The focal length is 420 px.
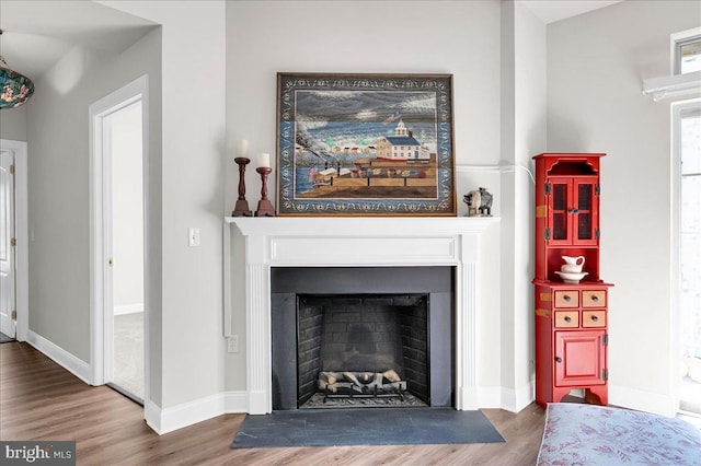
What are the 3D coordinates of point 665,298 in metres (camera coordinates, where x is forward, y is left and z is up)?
(2.79, -2.09, -0.43)

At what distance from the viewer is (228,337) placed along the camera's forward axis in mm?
2773

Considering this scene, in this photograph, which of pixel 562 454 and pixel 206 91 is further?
pixel 206 91

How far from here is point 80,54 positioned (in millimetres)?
3463

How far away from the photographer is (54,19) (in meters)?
2.40

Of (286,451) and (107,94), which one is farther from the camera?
(107,94)

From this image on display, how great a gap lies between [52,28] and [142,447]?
252 cm

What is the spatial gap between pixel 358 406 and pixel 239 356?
0.87m

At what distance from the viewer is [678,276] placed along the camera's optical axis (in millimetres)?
2773

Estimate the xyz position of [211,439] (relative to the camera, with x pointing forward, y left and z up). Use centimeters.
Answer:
(243, 80, -120)

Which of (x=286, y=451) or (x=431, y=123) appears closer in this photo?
(x=286, y=451)

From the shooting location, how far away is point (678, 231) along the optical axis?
110 inches

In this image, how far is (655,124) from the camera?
9.17 feet

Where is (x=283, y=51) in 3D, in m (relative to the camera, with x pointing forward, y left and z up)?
(2.81, 0.45, 1.21)

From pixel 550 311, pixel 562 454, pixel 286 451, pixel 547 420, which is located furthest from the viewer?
pixel 550 311

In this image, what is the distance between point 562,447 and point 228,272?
2.10 m

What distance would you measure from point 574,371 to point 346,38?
2686mm

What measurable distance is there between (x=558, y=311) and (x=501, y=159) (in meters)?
1.09

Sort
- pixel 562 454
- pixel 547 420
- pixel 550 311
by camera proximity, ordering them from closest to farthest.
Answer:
1. pixel 562 454
2. pixel 547 420
3. pixel 550 311

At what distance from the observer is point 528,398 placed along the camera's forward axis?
2.92 meters

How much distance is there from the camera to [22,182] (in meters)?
4.39

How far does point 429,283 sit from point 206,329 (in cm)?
150

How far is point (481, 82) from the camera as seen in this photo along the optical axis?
113 inches
